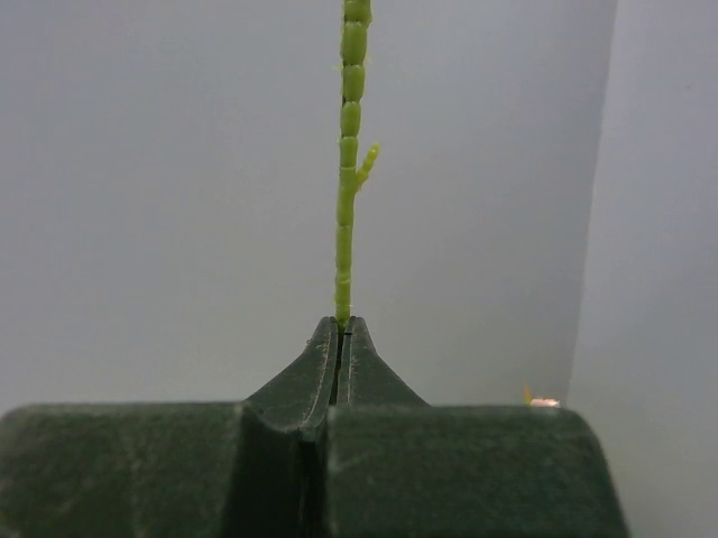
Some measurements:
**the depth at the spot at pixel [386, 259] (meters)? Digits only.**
0.560

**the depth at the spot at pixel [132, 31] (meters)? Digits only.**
0.426

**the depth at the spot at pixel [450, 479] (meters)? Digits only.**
0.030

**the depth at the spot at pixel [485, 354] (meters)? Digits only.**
0.637

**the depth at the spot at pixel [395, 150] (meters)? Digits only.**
0.516

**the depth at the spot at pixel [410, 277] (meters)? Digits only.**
0.575

